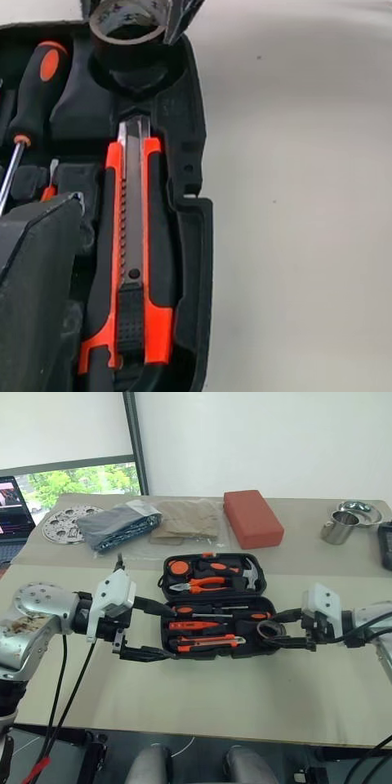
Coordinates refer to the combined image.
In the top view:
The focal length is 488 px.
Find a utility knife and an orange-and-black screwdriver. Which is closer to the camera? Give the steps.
Utility knife: pixel (132, 250), depth ~ 22.0 cm
Orange-and-black screwdriver: pixel (32, 115), depth ~ 26.2 cm
Comparison: 22.0 < 26.2
Closer: utility knife
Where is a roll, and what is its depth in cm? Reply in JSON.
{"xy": [132, 22], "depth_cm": 29.0}
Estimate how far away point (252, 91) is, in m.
0.316
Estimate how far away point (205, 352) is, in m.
0.192
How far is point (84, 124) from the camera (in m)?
0.262
